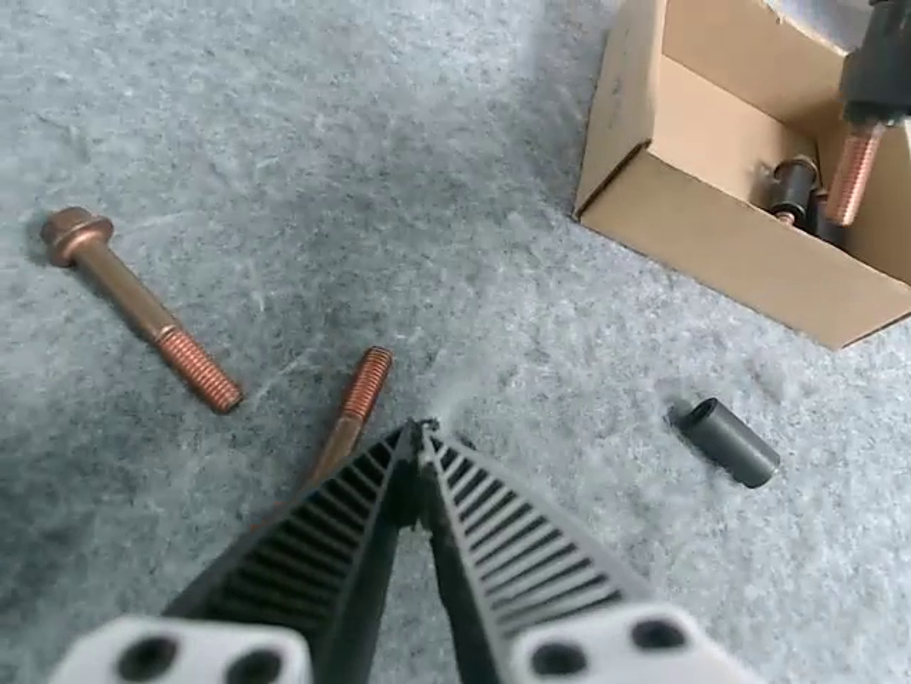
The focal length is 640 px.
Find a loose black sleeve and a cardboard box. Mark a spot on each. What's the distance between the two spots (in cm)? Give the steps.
Loose black sleeve: pixel (726, 441), depth ≈ 24.3 cm
Cardboard box: pixel (712, 257), depth ≈ 27.8 cm
Offset in the image plane ≈ 7.4 cm
Depth offset = 27.8 − 24.3 = 3.5 cm
Distance = √(offset in the image plane² + depth offset²) = √(7.4² + 3.5²) = 8.2 cm
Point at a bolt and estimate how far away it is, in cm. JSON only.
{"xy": [353, 406], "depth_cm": 19.9}
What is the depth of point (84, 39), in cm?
23.2
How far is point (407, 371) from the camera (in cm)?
22.0
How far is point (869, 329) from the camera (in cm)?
29.3
